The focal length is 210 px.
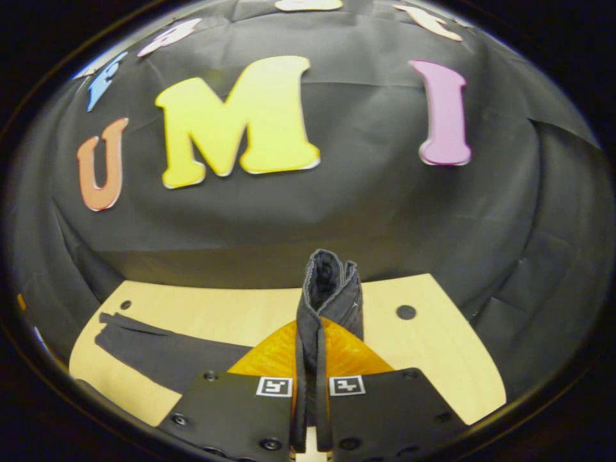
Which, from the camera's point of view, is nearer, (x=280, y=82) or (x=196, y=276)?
(x=280, y=82)

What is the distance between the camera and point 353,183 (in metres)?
0.380

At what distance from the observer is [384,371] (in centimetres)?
6.7

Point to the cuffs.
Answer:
[112, 321]

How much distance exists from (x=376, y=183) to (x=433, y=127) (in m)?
0.201

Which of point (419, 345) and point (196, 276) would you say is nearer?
point (419, 345)

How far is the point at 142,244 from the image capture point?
1.411ft

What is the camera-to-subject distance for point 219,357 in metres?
0.297

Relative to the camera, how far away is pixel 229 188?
0.373 m

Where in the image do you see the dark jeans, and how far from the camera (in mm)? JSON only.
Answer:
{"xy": [173, 355], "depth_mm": 278}

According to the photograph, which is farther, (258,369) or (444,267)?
(444,267)

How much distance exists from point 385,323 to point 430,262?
0.257m

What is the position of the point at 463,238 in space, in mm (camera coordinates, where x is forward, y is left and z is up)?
(462, -442, -20)

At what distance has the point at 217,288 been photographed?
542 millimetres

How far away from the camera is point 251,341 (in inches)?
14.53

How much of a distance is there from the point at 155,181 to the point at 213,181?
0.512 ft

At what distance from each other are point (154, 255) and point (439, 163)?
763mm

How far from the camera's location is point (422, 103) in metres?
0.296

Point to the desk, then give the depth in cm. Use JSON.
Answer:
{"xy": [217, 310], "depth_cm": 45.9}

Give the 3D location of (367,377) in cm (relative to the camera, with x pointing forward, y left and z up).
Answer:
(5.9, -2.3, -6.5)
